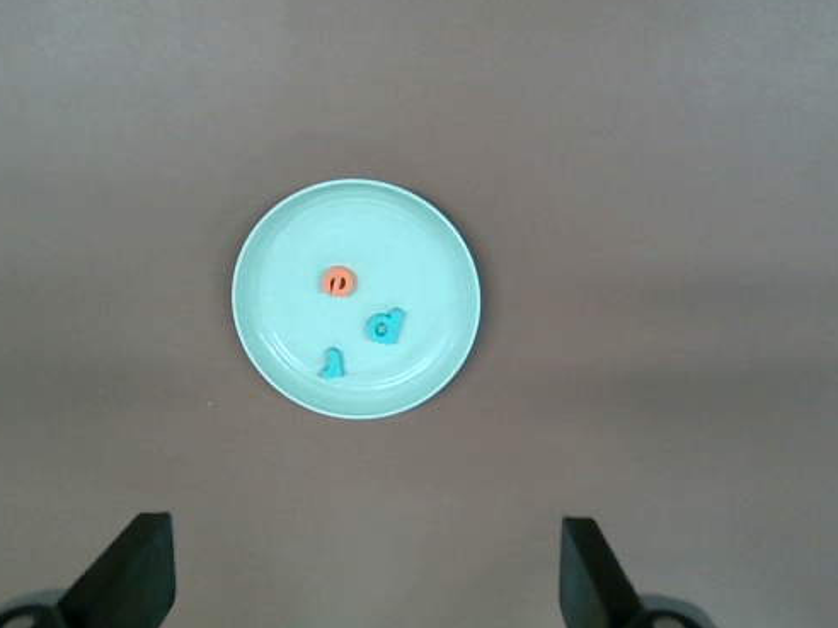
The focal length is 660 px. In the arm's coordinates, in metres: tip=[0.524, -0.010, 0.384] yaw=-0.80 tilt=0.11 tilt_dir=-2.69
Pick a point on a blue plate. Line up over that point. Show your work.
Blue plate: pixel (368, 353)
Spot straight below the gripper: (415, 260)
Error right in the picture ≈ -0.040 m
Error up in the picture ≈ -0.080 m
Picture right, in the arm's axes = (cos(yaw), sin(yaw)) = (cos(-0.80), sin(-0.80)) = (0.697, -0.717)
Picture up, in the arm's axes = (-sin(yaw), cos(yaw)) = (0.717, 0.697)
Move = error right × picture right + error up × picture up = -0.040 × (0.697, -0.717) + (-0.080) × (0.717, 0.697) = (-0.085, -0.027) m
Goal = tip + move = (0.524, -0.010) + (-0.085, -0.027) = (0.439, -0.037) m
Length of the move = √((-0.085)² + (-0.027)²) = 0.089 m
Already lined up (within 0.02 m)? 0.089 ≥ 0.02, so no
